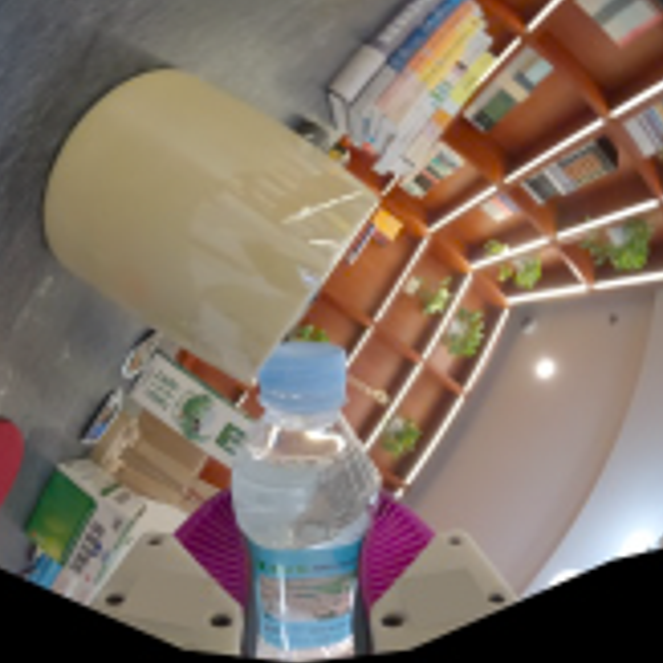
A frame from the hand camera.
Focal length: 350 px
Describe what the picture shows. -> A gripper with magenta fingers holds a clear water bottle with a blue cap next to a cream-coloured cup, with books, boxes and a lit wooden shelf holding books and plants in the background.
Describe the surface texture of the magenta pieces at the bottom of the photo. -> They are covered in fine parallel ridges.
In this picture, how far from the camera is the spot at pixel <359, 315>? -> Roughly 7.8 feet.
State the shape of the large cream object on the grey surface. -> It is roughly cylindrical, like a cup.
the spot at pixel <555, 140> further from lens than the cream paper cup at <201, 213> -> Yes
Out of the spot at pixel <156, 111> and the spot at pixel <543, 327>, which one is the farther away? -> The spot at pixel <543, 327> lies farther out.
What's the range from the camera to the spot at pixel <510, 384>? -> The spot at pixel <510, 384> sits about 7.7 feet away.
